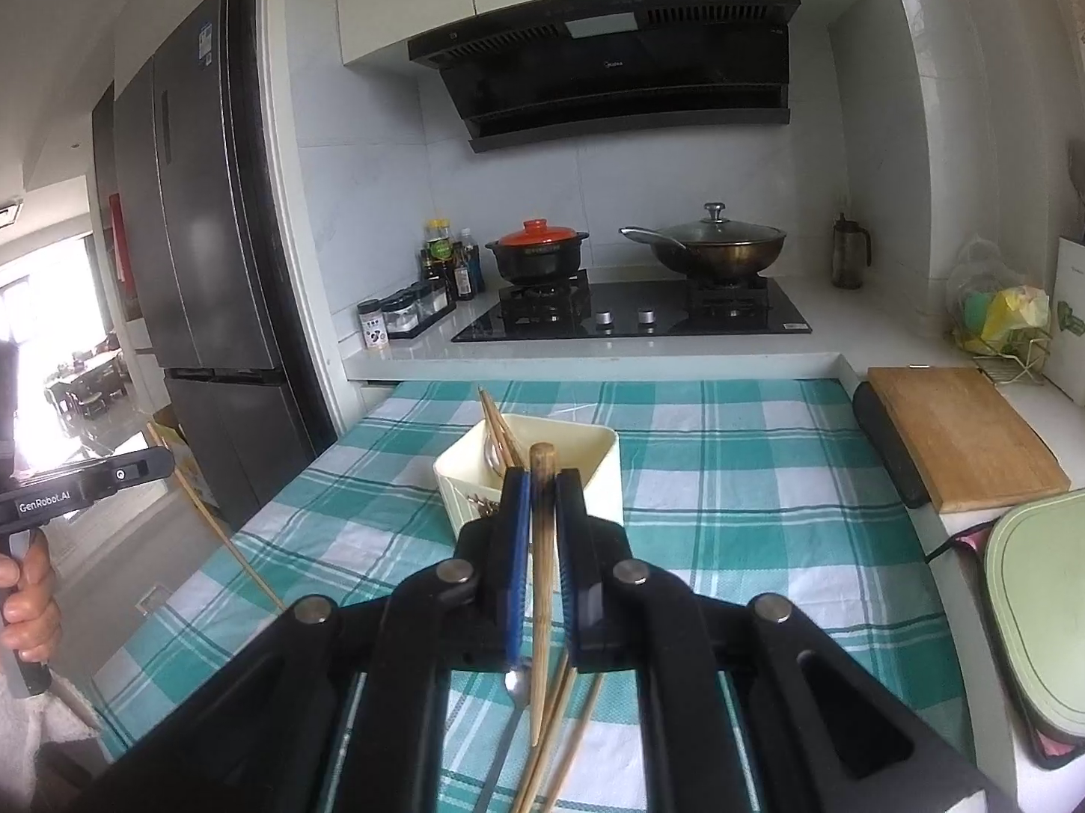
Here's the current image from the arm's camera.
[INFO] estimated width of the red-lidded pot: 20.7 cm
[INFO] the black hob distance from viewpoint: 105.9 cm
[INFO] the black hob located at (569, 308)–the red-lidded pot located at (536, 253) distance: 14.7 cm
